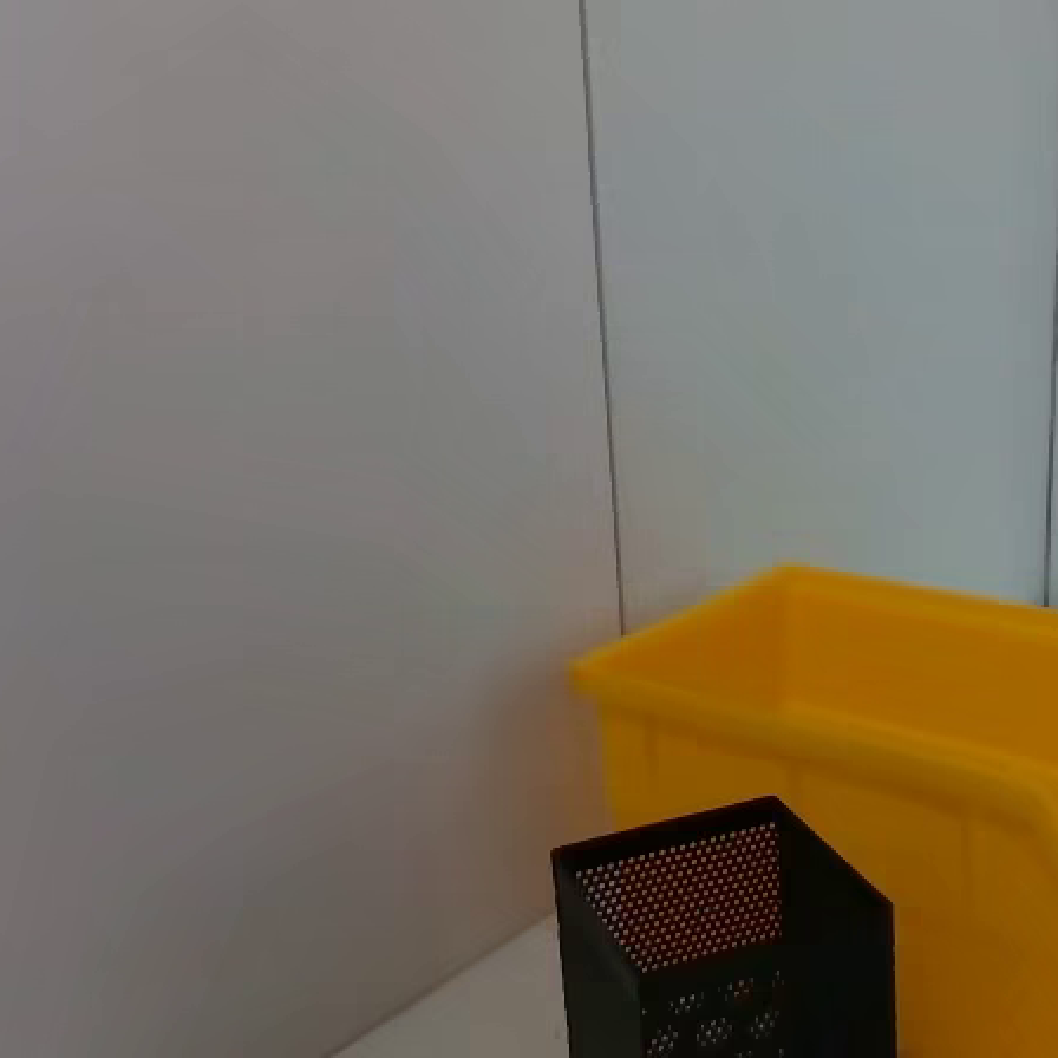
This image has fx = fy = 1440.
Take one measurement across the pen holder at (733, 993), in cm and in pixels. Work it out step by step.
Real size: about 9.2 cm
Edge pixels: (560, 964), (893, 964)
Size in pixels = 893 - 560 = 333 px
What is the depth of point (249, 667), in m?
0.45
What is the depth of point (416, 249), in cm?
47.6
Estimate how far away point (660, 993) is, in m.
0.35
